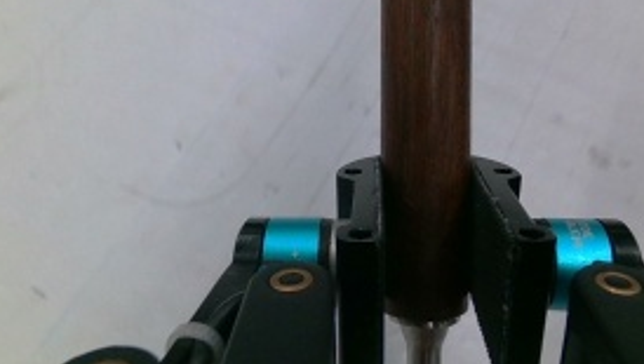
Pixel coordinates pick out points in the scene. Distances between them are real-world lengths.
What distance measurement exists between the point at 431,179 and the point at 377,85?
0.406ft

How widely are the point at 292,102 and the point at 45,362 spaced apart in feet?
0.39

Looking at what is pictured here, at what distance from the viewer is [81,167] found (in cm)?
19.3

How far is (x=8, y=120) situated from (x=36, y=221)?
4.5 cm

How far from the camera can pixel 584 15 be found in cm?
20.9

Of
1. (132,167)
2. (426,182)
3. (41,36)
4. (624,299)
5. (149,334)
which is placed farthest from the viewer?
(41,36)

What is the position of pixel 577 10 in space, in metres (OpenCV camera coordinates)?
(0.111, -0.075, 0.211)

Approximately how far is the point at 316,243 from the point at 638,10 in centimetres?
20.7

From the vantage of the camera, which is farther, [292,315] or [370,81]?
[370,81]

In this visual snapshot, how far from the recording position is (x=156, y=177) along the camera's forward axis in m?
0.19

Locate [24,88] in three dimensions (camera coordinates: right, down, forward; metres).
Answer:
(-0.114, -0.036, 0.208)

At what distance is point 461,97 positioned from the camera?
8.0 centimetres

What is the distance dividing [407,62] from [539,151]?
125 mm

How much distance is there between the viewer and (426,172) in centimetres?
8.2

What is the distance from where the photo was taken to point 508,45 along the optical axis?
0.672ft

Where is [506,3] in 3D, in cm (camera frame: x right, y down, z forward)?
(8.0, -7.8, 21.4)

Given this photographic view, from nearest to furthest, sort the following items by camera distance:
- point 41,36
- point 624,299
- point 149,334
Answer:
point 624,299
point 149,334
point 41,36

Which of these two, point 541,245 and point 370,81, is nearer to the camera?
point 541,245

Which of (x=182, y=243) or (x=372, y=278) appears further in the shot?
(x=182, y=243)

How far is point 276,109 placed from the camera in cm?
19.8

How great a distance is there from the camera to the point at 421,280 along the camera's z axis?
8.7 cm

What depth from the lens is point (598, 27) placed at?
0.677ft

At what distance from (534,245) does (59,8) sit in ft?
0.73
